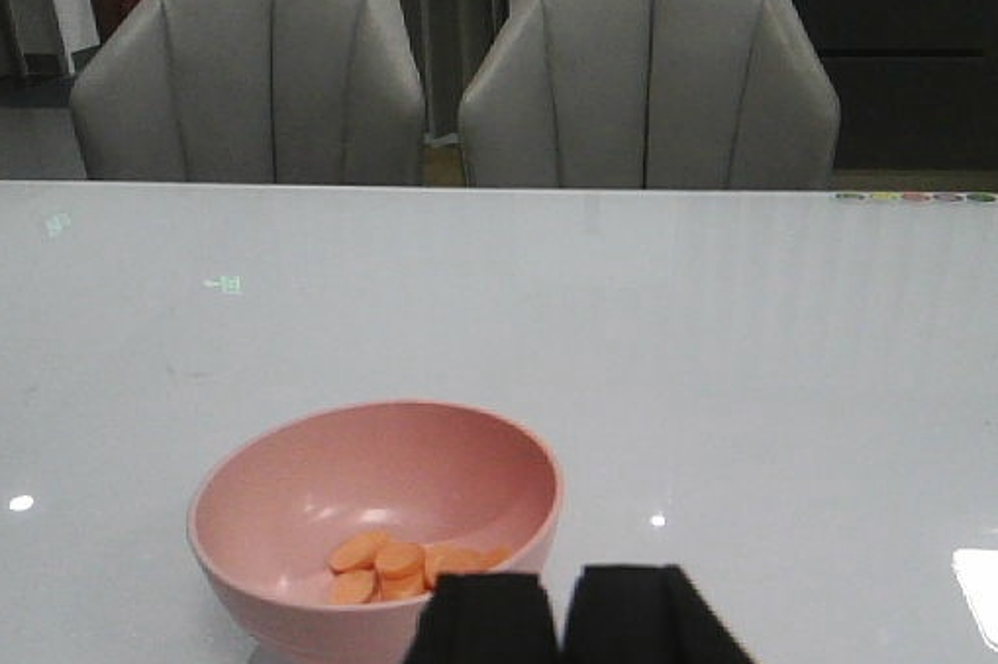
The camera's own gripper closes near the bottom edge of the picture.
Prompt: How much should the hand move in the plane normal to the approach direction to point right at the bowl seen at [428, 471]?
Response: left: 2 inches / down: 5 inches

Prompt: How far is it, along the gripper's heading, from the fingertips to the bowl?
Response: 11 inches

